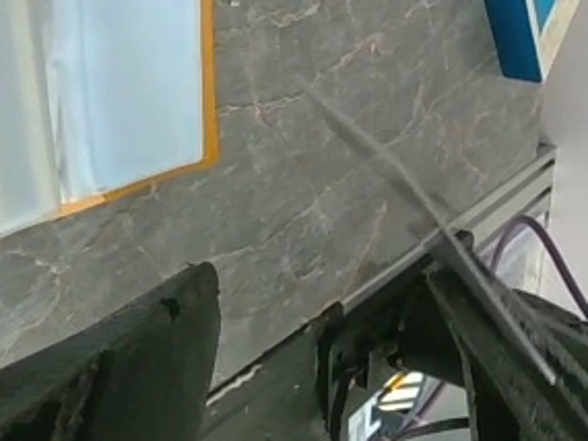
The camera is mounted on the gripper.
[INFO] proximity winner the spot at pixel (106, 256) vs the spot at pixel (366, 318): The spot at pixel (106, 256)
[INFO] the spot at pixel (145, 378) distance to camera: 107 mm
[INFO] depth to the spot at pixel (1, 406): 86 mm
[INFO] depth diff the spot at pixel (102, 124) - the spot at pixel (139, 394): 199 mm
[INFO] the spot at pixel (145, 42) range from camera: 309 mm
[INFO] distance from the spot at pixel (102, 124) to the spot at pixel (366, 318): 258 mm
